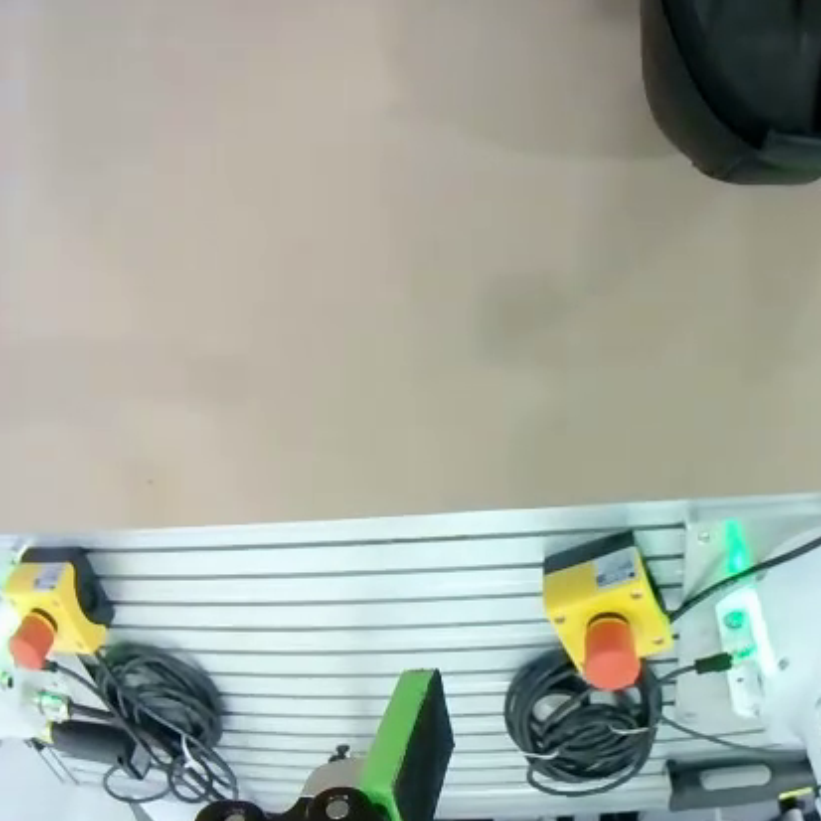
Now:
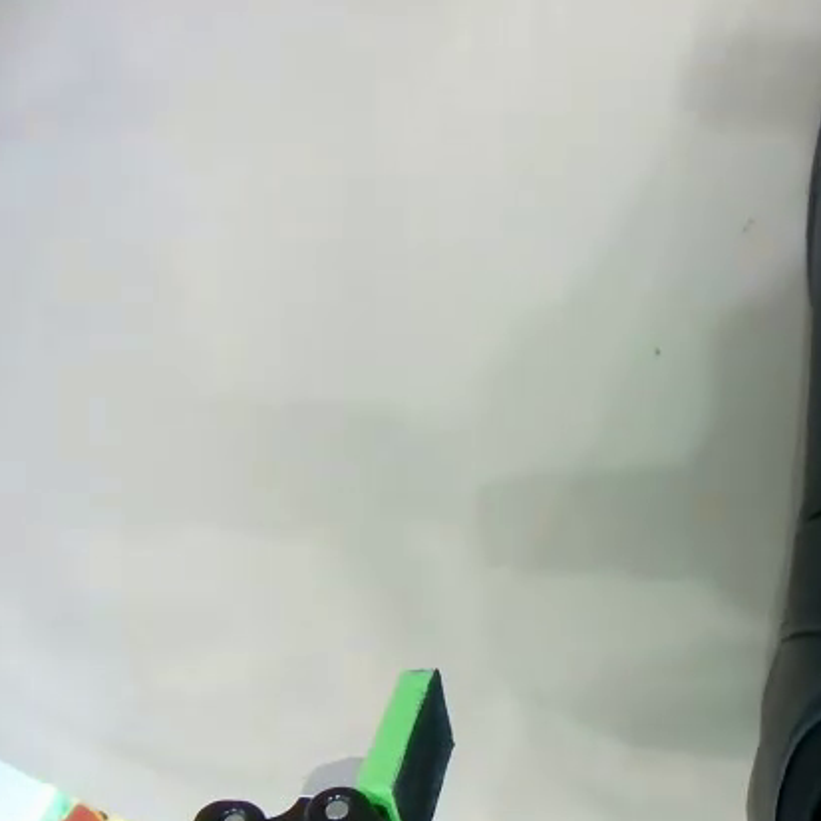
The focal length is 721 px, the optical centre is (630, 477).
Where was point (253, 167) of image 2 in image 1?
out of view
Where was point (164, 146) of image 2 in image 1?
out of view
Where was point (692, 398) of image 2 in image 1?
out of view
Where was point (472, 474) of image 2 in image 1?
out of view
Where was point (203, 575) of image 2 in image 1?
[141, 101]
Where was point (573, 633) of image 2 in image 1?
[471, 32]
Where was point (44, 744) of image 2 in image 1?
out of view
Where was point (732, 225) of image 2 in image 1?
out of view
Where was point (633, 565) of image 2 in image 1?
out of view
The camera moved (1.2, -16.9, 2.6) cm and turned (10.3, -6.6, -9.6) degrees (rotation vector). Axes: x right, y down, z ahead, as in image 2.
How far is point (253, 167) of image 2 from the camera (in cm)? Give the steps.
Match in image 1: out of view, so can't triangulate
Estimated depth ~ 16.7 cm
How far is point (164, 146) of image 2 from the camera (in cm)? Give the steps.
Match in image 1: out of view, so can't triangulate
Estimated depth ~ 16.4 cm
